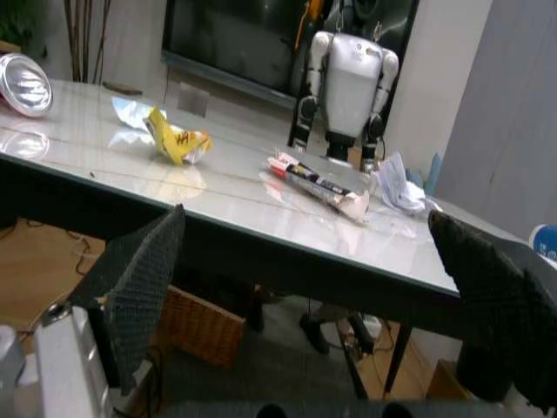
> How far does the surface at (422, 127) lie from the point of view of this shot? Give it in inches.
100.6 in.
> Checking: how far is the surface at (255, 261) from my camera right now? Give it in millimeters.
280 mm.
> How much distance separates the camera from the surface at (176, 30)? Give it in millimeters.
2241 mm.
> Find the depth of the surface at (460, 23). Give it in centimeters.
239.1 cm.
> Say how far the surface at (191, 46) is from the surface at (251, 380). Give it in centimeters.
199.8 cm.
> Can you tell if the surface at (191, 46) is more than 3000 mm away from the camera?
No.
